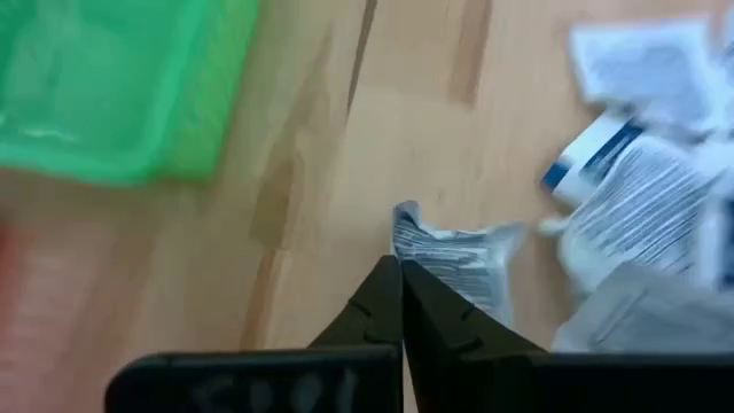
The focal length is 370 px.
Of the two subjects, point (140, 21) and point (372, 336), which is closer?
point (372, 336)

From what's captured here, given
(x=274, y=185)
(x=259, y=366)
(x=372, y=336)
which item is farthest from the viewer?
(x=274, y=185)

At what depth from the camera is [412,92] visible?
115 mm

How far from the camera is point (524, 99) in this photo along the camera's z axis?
117 mm

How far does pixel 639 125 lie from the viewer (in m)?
0.115

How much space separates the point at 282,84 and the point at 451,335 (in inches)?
3.47

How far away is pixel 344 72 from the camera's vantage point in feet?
0.378

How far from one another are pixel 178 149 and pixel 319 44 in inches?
2.09

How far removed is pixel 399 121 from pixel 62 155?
0.307ft

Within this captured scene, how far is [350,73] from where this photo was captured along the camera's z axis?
4.54 inches

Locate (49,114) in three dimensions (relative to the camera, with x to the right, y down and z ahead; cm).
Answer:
(-8.7, -2.6, 10.0)

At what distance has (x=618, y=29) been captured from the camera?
0.395ft

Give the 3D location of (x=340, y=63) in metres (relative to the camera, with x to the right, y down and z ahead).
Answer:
(-0.010, -0.046, 0.116)

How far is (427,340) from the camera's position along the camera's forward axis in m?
0.076

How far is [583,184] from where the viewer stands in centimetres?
11.3

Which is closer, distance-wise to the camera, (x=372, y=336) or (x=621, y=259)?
(x=372, y=336)

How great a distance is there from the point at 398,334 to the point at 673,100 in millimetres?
118

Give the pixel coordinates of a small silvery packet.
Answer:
(459, 263)
